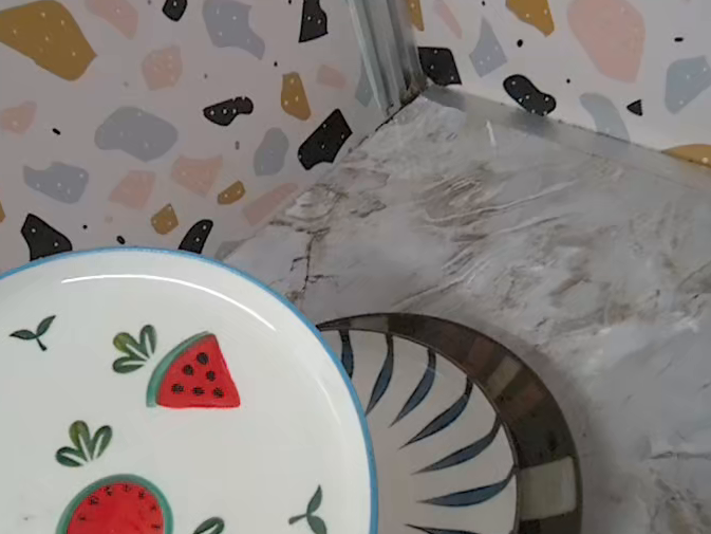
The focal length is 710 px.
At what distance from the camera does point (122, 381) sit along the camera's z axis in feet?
0.885

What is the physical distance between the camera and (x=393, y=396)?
1.212ft

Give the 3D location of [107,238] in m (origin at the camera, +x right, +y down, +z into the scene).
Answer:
(-0.190, -0.017, 0.548)

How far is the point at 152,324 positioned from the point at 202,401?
3.8 cm

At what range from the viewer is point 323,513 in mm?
225

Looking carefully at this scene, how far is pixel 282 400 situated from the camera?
0.827 ft

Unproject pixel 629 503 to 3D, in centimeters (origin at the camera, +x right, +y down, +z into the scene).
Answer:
(12.5, 10.1, 31.4)

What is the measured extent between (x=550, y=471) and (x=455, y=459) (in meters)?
0.044

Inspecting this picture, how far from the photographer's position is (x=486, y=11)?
1.863ft

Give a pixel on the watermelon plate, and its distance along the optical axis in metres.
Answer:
[112, 528], 0.241 metres

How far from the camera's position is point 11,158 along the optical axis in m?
0.491

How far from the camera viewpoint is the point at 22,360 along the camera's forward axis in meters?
0.277

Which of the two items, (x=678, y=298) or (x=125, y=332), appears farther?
(x=678, y=298)

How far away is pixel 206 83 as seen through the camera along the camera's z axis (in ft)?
1.858

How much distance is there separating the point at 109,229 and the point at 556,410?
1.204ft

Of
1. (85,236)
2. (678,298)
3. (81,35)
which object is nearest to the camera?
(678,298)

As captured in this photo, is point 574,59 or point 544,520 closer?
point 544,520

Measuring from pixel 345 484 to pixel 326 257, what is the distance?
0.285 metres
